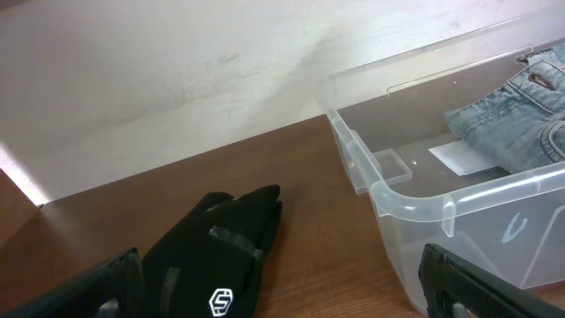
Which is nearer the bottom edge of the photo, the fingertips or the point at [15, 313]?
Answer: The point at [15, 313] is closer to the bottom edge than the fingertips.
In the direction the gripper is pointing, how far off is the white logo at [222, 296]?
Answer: It's 100mm.
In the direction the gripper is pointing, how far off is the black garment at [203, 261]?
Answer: It's 130mm.
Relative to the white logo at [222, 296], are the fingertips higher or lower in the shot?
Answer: In the shot, the fingertips appear higher than the white logo at [222, 296].
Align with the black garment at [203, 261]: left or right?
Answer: left
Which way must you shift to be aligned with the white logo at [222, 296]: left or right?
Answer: I'm going with left.
